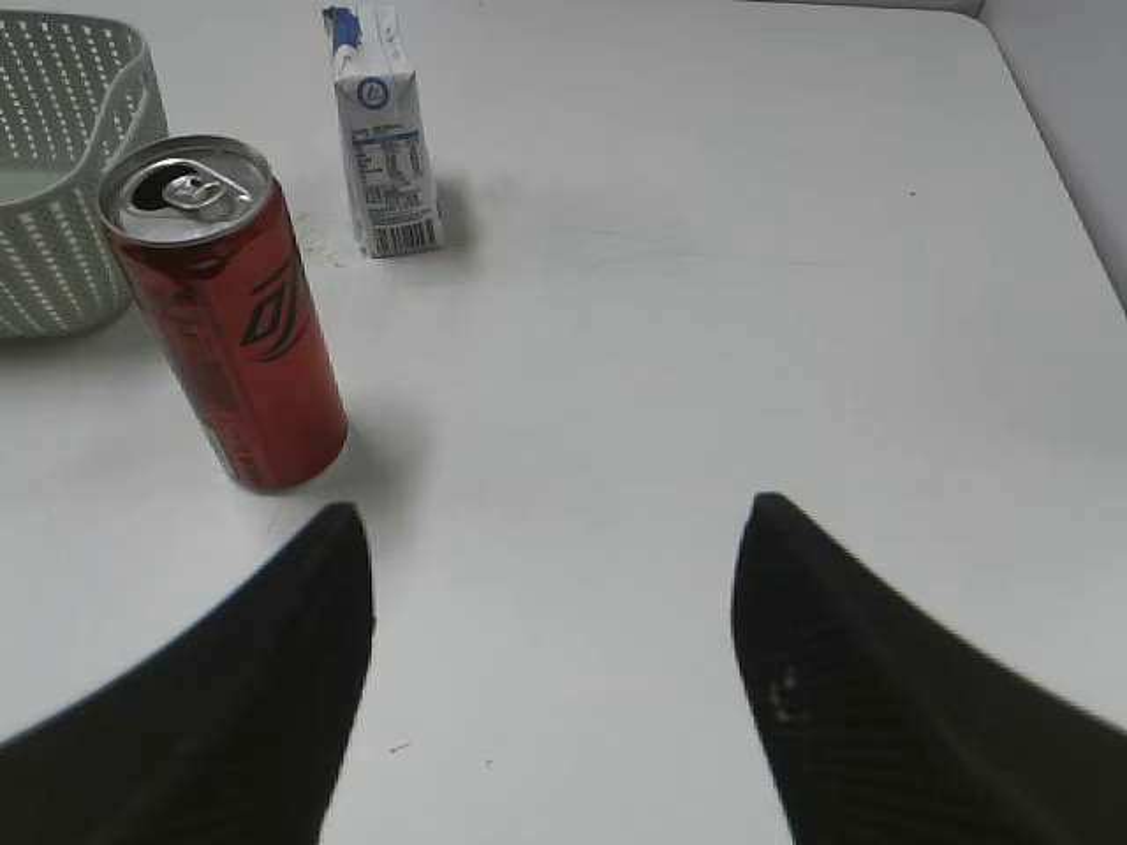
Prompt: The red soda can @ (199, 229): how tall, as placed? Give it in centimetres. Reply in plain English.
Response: I'd say 14 cm.

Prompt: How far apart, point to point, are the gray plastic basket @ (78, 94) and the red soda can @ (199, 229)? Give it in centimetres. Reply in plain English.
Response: Approximately 26 cm.

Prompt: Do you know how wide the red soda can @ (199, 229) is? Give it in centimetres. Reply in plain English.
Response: Approximately 5 cm.

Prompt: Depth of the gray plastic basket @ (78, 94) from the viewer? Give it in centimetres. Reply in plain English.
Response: Looks like 45 cm.

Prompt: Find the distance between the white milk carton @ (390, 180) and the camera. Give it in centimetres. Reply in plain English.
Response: Close to 42 cm.

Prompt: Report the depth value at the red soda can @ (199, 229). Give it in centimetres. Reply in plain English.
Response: The red soda can @ (199, 229) sits about 26 cm away.

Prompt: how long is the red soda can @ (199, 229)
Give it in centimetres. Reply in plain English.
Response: close to 14 cm

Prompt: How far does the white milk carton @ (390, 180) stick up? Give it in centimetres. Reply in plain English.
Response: Its top is 10 cm up.

